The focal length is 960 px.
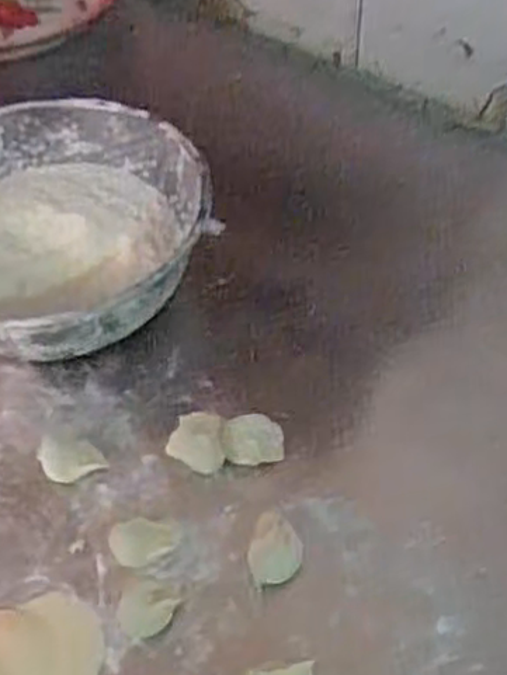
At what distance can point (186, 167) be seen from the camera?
71.1cm

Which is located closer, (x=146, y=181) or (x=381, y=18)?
(x=146, y=181)

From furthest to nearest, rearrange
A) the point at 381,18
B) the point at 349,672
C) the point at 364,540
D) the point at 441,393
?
the point at 381,18 > the point at 441,393 > the point at 364,540 > the point at 349,672

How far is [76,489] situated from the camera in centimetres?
60.1

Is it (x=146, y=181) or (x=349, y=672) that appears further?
(x=146, y=181)

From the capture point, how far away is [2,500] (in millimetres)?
599

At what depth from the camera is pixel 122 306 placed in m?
0.615

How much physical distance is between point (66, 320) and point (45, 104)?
22.2 cm

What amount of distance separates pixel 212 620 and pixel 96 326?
200 millimetres

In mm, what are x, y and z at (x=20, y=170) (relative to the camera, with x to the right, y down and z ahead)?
(-178, -125, 754)

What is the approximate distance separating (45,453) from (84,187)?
22.3 cm

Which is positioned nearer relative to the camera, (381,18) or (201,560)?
(201,560)

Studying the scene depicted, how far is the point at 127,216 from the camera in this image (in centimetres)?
72.5

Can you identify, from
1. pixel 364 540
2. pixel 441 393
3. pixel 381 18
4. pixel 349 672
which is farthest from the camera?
pixel 381 18

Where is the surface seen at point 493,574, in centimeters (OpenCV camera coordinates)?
(14.3, 14.1, 56.0)

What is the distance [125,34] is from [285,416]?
440mm

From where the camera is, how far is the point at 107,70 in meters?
0.935

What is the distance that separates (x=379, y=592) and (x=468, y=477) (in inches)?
4.15

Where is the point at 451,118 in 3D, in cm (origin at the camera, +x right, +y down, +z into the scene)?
(18.7, -20.4, 94.6)

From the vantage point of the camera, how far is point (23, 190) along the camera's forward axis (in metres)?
0.735

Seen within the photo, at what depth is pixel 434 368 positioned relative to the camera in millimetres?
707

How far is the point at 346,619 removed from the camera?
54.3 cm

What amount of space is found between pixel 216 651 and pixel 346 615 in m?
0.078
